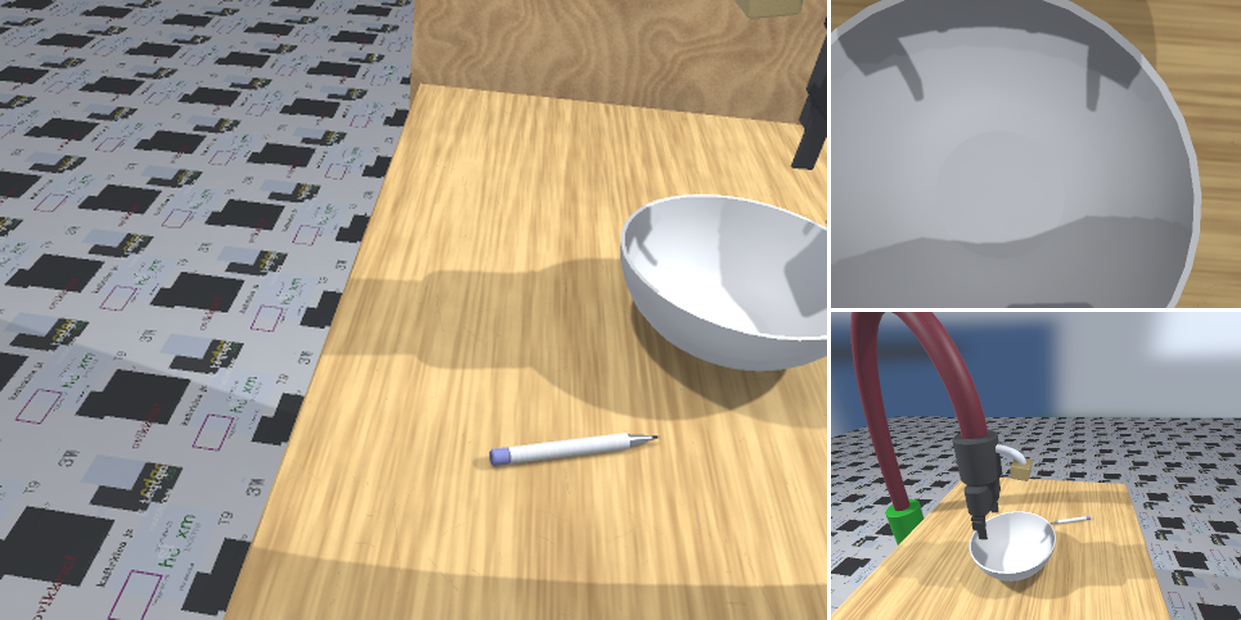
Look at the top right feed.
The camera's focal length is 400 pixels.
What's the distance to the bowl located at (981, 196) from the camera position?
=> I'd say 22.3cm.
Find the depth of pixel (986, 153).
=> I'd estimate 22.2cm.
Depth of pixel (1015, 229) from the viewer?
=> 22.3cm from the camera.
